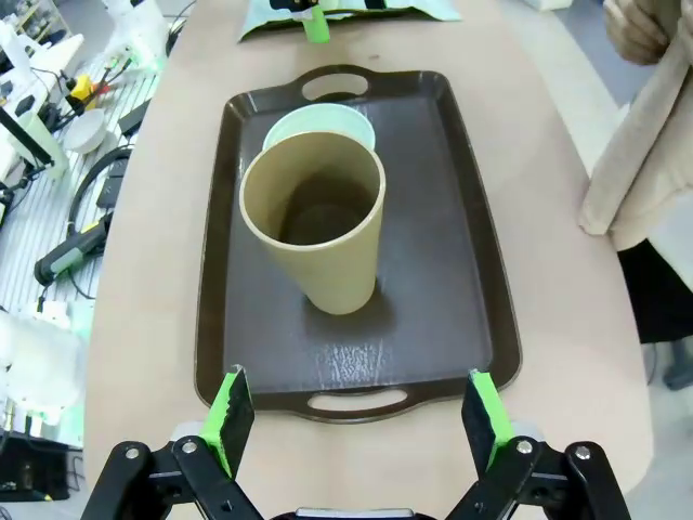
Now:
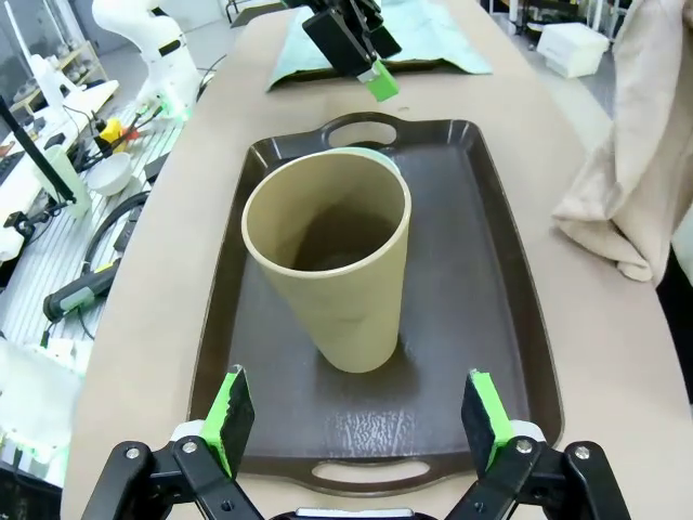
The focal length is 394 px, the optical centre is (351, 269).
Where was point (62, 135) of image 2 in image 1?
[31, 97]
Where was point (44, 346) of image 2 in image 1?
[40, 311]
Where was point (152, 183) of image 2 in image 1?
[128, 137]
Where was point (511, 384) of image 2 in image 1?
[476, 320]
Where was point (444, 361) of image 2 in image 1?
[416, 301]
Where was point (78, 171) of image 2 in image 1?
[52, 132]
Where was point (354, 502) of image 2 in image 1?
[345, 427]
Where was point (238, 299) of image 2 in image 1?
[228, 252]
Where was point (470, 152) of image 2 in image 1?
[439, 102]
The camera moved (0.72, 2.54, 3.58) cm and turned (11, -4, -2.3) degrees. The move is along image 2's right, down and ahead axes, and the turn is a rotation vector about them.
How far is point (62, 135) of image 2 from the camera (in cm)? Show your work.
Match in image 1: (31, 97)
Lens distortion: too large to triangulate
Depth by eye ≈ 83.3 cm
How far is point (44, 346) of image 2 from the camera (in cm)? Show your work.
Match in image 1: (40, 311)
Lens distortion: too large to triangulate
Depth by eye ≈ 48.3 cm
